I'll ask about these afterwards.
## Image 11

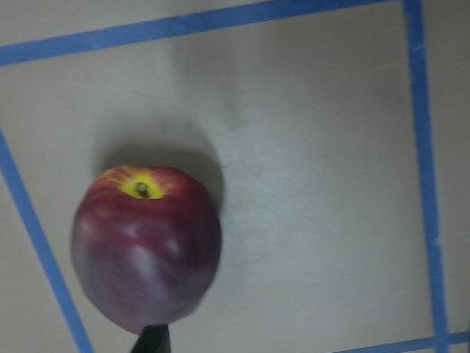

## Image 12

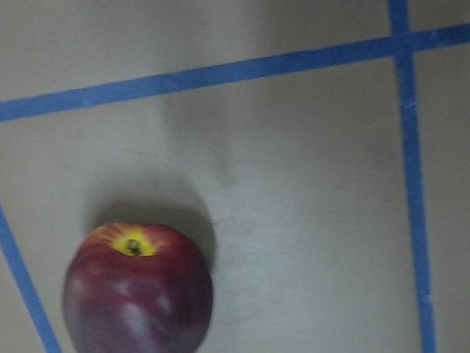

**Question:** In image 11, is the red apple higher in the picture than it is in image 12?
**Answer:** yes

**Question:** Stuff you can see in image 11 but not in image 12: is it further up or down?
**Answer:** down

